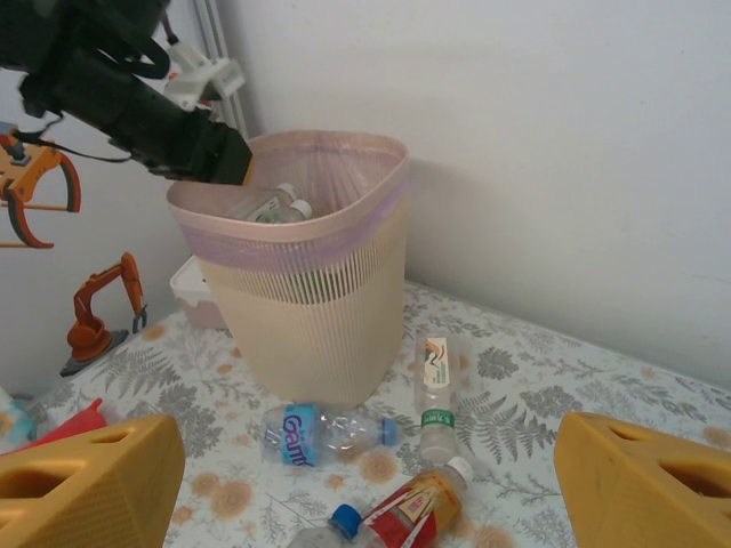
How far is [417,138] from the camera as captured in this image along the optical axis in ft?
2.376

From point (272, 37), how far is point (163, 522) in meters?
0.859

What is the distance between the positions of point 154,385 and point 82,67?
0.483m

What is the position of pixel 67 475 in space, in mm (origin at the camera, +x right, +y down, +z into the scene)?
(-47, 32, 70)

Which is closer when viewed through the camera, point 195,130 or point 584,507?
point 584,507

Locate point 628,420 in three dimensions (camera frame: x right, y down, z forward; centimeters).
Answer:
(32.2, 18.1, 54.8)

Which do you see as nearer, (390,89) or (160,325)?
(390,89)

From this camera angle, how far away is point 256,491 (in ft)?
1.703

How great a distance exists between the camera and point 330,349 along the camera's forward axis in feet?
1.703

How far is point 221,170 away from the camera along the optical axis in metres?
0.429

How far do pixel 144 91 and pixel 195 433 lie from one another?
42.9 centimetres

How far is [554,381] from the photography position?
60.7 centimetres

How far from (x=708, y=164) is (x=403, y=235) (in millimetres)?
356

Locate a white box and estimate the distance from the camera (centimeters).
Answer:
(197, 290), 72.2 centimeters

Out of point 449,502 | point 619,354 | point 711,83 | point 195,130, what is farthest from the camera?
point 619,354

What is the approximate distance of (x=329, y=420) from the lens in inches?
22.49

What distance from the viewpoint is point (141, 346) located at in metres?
0.748

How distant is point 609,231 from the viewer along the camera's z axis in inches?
24.20
